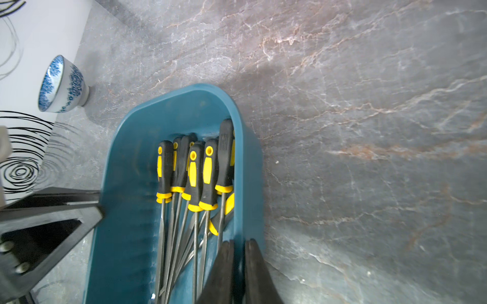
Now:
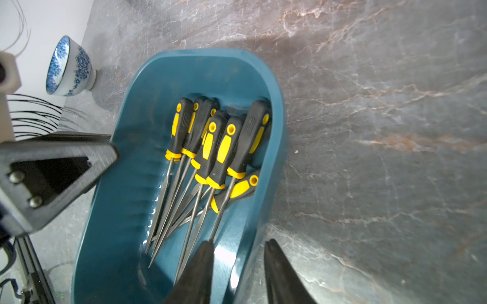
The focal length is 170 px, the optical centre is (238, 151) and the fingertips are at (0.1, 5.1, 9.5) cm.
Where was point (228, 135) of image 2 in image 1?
[208, 156]
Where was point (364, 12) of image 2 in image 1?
[329, 42]
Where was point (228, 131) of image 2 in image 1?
[207, 153]
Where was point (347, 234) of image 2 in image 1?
[322, 234]
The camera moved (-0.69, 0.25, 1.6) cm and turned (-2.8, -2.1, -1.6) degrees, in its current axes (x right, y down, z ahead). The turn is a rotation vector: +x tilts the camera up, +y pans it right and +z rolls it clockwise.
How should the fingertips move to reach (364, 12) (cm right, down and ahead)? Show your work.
Match in image 1: (329, 42)
Lens distortion: small
Corrected for the turn = (329, 42) rotated by (2.8, 2.1, 1.6) degrees = (344, 30)
Parallax in x = 344 - 364 = -20 px
Pixels from centre = 344 - 238 = 106 px
Depth = (focal length * move right - pixels from centre * move ahead) / parallax = (170 * (-0.69) - 106 * 1.6) / (-20) = (-117.3 - 169.6) / (-20) = -286.9 / (-20) = 14.3 cm
Right of the camera ≈ 10.7 cm
Down from the camera ≈ -10.9 cm
Offset = (right, down, depth) - fingertips = (10.7, -10.9, 14.3) - (0.1, 5.1, 9.5) = (10.6, -16.0, 4.8) cm
If I closed now, would that point be between the fingertips? no
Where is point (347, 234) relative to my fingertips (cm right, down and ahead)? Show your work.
Match in image 1: (322, 234)
Lens distortion: small
Corrected for the turn = (322, 234) rotated by (2.8, 2.1, 1.6) degrees = (326, 228)
Parallax in x = 326 - 347 = -21 px
Pixels from centre = 326 - 238 = 88 px
Depth = (focal length * move right - pixels from centre * move ahead) / parallax = (170 * (-0.69) - 88 * 1.6) / (-21) = (-117.3 - 140.8) / (-21) = -258.1 / (-21) = 12.3 cm
Right of the camera ≈ 7.9 cm
Down from the camera ≈ 5.6 cm
Offset = (right, down, depth) - fingertips = (7.9, 5.6, 12.3) - (0.1, 5.1, 9.5) = (7.8, 0.5, 2.8) cm
If I closed now, would that point be between the fingertips? no
